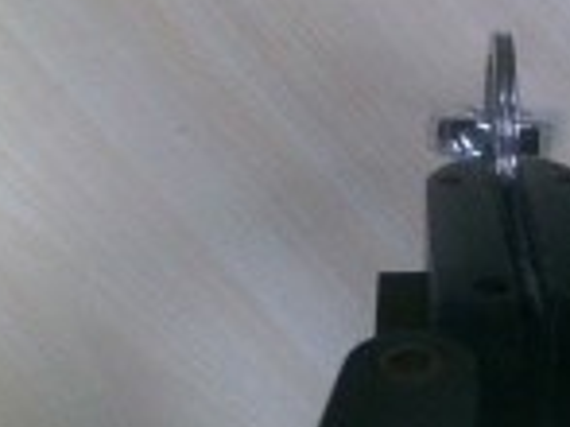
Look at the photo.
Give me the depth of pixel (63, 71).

About 202mm

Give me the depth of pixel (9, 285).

About 217mm

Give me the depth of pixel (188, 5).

About 191mm

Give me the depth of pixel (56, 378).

About 220mm

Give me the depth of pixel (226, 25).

About 190mm

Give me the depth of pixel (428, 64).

About 181mm

